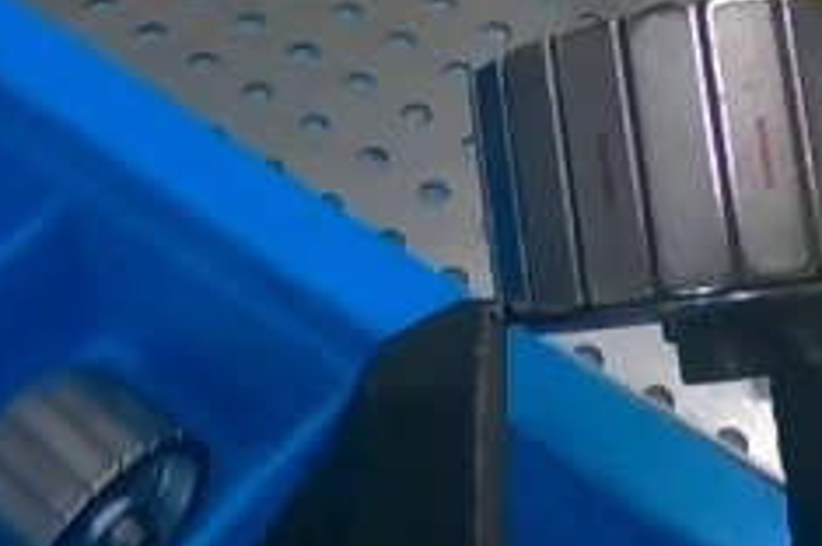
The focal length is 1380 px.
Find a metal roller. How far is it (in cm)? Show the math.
Location: (718, 148)
Edge pixels: (689, 5), (724, 297)
Span in the image = √((724 - 689)² + (297 - 5)²) = 294 px
Physical span ≈ 2.1 cm
Distance from the camera = focal length · physical span / span in the image = 1380 · 2.1 / 294 = 9.9 cm
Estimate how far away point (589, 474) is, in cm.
16.6
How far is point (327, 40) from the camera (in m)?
0.28
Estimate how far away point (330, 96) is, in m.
0.28
